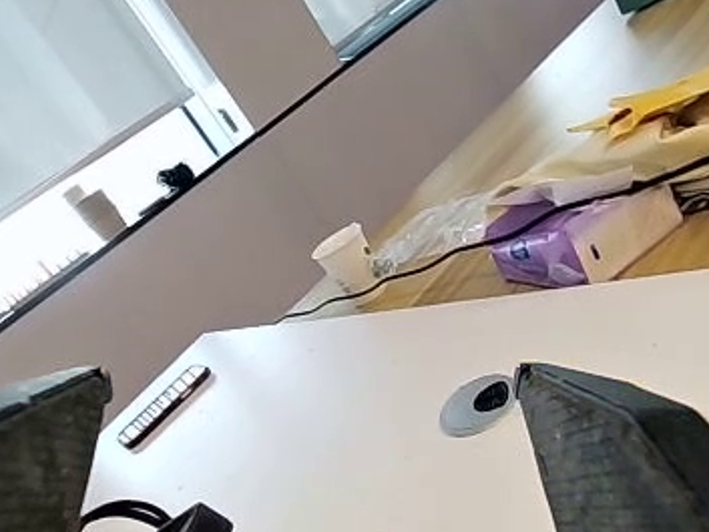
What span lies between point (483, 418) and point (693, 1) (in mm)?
934

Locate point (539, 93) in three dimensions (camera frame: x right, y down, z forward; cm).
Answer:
(31.6, -29.1, 115.5)

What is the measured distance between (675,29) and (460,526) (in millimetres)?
910

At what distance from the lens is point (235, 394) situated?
0.737 metres

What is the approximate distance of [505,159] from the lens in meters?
0.950

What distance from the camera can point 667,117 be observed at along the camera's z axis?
0.518 m

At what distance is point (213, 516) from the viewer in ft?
0.783

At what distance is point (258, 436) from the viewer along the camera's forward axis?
58.9cm

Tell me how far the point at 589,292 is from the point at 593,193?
0.092 m

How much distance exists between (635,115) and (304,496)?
396mm

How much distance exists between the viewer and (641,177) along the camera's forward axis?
1.667ft

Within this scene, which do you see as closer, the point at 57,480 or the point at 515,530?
the point at 57,480

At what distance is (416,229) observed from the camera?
90.7cm

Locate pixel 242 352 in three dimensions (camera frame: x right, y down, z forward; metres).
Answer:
(-0.163, 0.124, 0.865)

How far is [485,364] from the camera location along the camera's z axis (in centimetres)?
46.8

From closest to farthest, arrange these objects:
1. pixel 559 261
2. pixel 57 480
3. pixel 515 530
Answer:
pixel 57 480
pixel 515 530
pixel 559 261

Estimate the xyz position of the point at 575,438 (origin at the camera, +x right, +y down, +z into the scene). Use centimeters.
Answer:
(3.0, 2.3, 8.3)

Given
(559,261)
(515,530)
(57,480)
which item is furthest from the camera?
(559,261)

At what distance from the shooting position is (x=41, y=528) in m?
0.071

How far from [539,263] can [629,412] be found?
477mm
